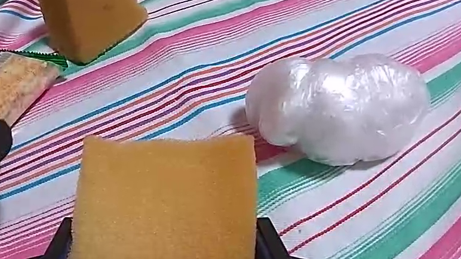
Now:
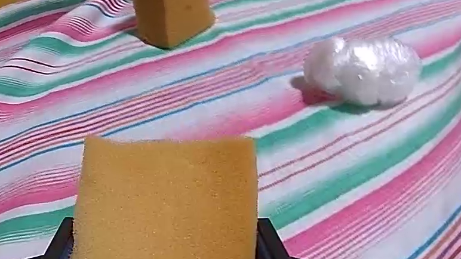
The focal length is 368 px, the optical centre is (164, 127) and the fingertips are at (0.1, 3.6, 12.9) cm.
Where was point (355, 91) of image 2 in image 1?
[319, 148]
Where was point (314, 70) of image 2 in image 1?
[260, 111]
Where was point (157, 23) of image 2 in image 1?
[66, 32]
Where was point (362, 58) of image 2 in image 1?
[334, 97]
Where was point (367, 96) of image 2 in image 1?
[340, 156]
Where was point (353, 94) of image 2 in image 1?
[316, 153]
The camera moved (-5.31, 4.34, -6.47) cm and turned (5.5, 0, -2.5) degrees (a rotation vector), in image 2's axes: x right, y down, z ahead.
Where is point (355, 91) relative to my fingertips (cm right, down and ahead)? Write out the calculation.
Same point in image 1: (319, 148)
Lens distortion: significant, but it mostly cancels in the depth
With the camera's turn undone = (319, 148) rotated by (-5.5, 0, 2.5) degrees = (319, 191)
Disparity in y = 191 − 91 = 100 px
Pixels from centre = 191 − 127 = 64 px
Depth = (focal length × move down − pixels from centre × move ahead) / disparity = (368 × 4.34 − 64 × (-6.47)) / 100 = (1597.12 − (-414.08)) / 100 = 2011.2 / 100 = 20.1 cm
Right of the camera ≈ 11.6 cm
Down from the camera ≈ -2.2 cm
From the fingertips = (right, down, depth) − fingertips = (11.6, -2.2, 20.1) − (0.1, 3.6, 12.9) = (11.5, -5.8, 7.2) cm
Is that point where the fingertips would close? no
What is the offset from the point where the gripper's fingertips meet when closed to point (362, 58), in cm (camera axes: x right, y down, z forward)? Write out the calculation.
Same point in image 1: (334, 97)
Lens distortion: too large to triangulate
Depth by eye ≈ 19.0 cm
Right of the camera ≈ 11.6 cm
Down from the camera ≈ -4.0 cm
From the fingertips = (right, down, depth) − fingertips = (11.6, -4.0, 19.0) − (0.1, 3.6, 12.9) = (11.5, -7.6, 6.1) cm
Is that point where the fingertips would close? no
